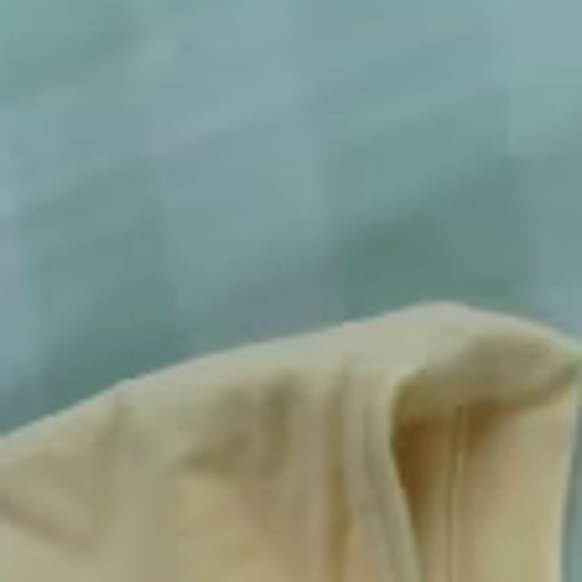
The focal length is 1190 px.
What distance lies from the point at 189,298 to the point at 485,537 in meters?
0.08

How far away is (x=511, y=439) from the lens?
22.3 cm

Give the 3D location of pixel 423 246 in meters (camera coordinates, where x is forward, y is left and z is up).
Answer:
(0.238, -0.025, 0.008)

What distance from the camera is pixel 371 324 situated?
238 mm

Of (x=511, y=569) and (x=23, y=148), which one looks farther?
(x=23, y=148)

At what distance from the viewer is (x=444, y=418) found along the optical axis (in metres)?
0.22

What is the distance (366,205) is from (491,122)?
0.03 m

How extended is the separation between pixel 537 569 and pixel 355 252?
0.07 metres

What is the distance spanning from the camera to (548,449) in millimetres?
221

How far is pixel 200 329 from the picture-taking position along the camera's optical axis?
25.9cm

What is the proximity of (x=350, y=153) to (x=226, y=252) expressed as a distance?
0.03 metres

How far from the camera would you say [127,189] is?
27.3 centimetres

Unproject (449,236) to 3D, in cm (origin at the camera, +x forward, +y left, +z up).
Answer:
(23.6, -3.0, 1.0)

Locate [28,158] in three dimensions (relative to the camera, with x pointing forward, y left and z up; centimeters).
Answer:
(28.7, 6.3, 3.2)

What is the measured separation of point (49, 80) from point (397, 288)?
10.4cm

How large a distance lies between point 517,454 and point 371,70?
8.3cm

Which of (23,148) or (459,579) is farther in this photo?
(23,148)

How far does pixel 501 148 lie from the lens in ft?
0.77

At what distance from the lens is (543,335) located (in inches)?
8.78

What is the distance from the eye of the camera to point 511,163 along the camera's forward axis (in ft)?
0.76
